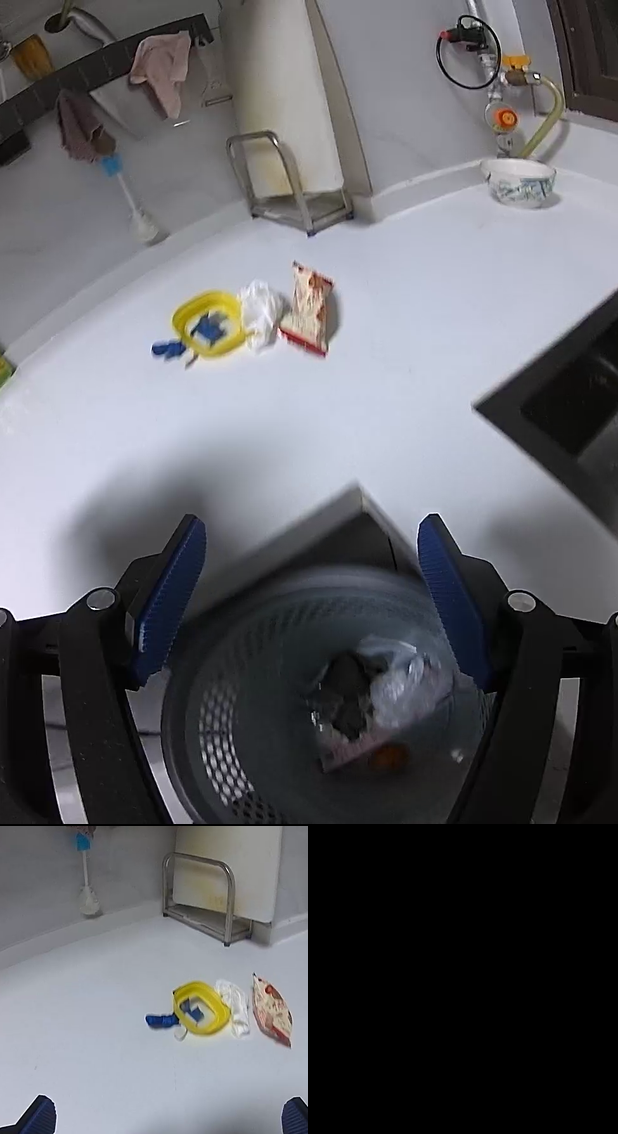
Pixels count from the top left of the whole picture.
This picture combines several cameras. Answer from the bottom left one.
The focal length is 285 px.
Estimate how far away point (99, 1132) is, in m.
0.261
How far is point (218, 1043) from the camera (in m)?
0.354
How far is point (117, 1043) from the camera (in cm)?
35.4
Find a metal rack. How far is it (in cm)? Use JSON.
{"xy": [230, 903], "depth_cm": 49.3}
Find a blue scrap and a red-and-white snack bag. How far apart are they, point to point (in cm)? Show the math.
Blue scrap: pixel (160, 1021), depth ≈ 36.2 cm
Red-and-white snack bag: pixel (271, 1010), depth ≈ 36.4 cm
Difference across the image ≈ 14.8 cm
Depth difference = 36.4 − 36.2 = 0.2 cm
Straight-line distance = √(difference across the image² + depth difference²) = √(14.8² + 0.2²) = 14.8 cm
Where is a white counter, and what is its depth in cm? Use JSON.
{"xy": [76, 1079], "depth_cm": 31.0}
